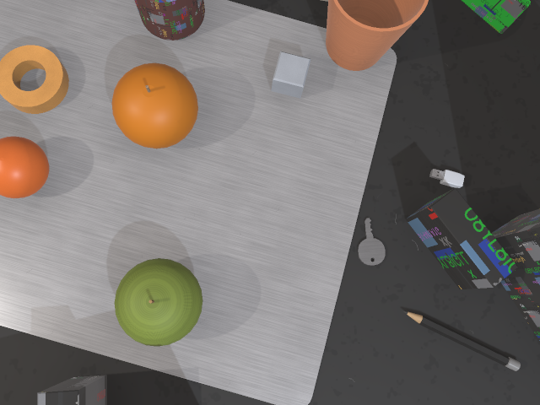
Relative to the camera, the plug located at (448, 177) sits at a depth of 53 cm.
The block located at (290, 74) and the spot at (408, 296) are 24 cm apart.
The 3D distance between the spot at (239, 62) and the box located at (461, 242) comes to 28 cm.
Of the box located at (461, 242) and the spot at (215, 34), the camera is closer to the box located at (461, 242).
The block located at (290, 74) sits 51 cm from the camera.
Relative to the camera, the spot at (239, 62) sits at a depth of 55 cm.
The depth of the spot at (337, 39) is 50 cm.
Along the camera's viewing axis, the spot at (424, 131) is 54 cm out.
